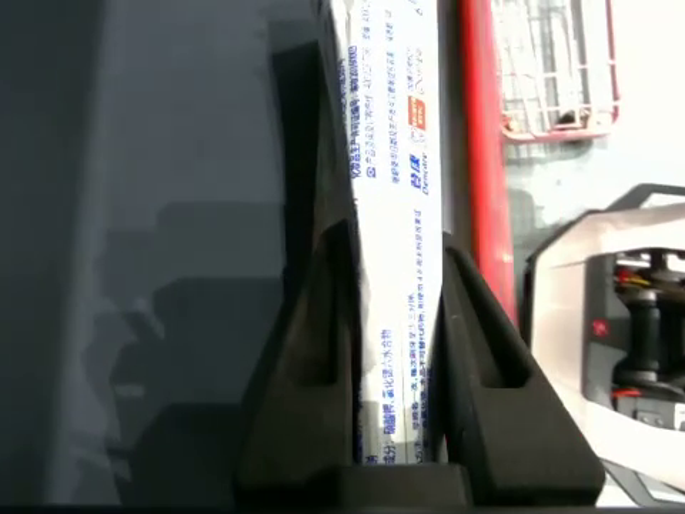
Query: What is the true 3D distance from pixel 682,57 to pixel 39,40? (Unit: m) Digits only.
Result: 1.353
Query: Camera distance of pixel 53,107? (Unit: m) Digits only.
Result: 0.188
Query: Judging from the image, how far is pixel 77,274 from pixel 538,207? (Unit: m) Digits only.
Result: 1.112
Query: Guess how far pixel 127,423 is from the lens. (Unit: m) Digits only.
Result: 0.167
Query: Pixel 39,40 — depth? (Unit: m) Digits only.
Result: 0.192
